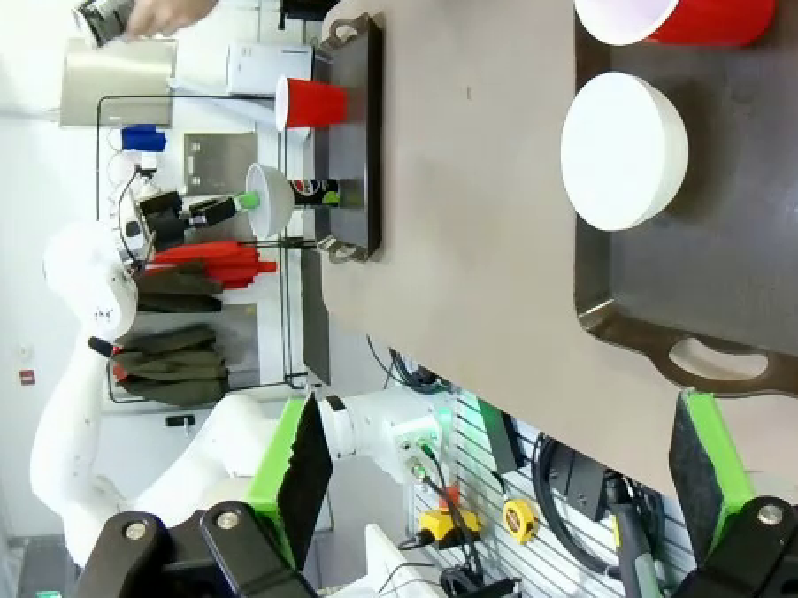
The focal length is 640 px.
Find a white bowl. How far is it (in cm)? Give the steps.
Pixel: (625, 144)
Endpoints: (624, 73), (624, 229)
Apparent size = 229 - 73 = 156 px
True size: about 10.8 cm
Depth = focal length * true size / apparent size = 640 * 10.8 / 156 = 44.3 cm
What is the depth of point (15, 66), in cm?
348.3
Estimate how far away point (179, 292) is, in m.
3.97
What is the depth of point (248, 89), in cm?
427.2
